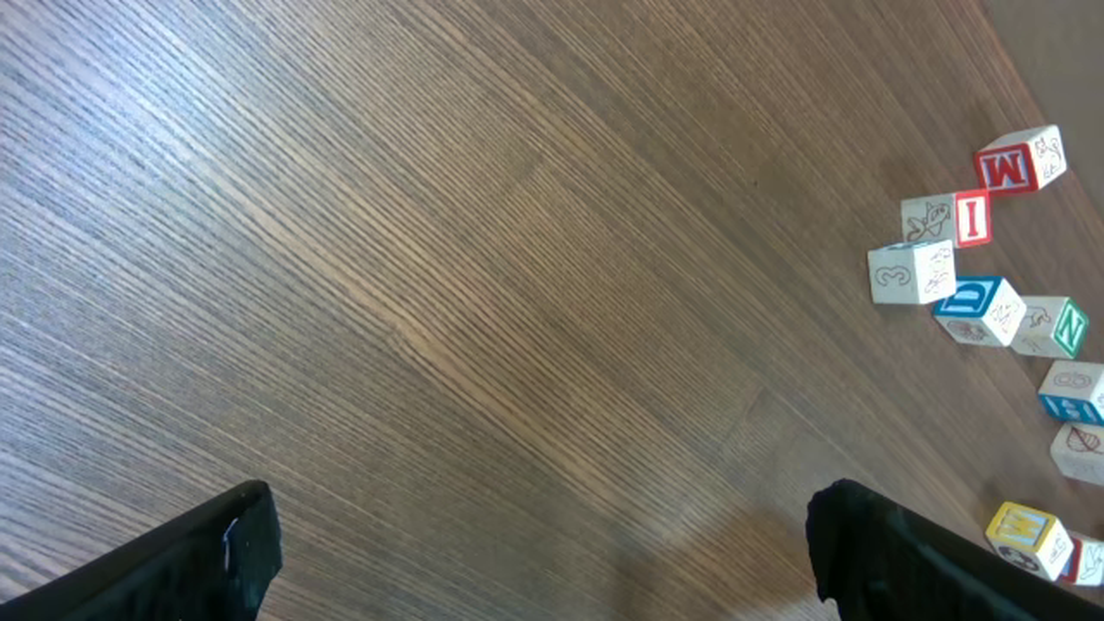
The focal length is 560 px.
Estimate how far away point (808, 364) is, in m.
0.304
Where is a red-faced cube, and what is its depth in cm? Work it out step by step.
Position in the image: (1022, 163)
Endpoints: (1014, 134), (1027, 191)
Apparent size = √((1027 − 1014)² + (191 − 134)²) = 58 px
True size ≈ 3.5 cm
Distance = focal length × true size / apparent size = 560 × 3.5 / 58 = 33.8 cm
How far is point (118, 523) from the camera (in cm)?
18.8
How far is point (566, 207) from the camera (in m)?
0.246
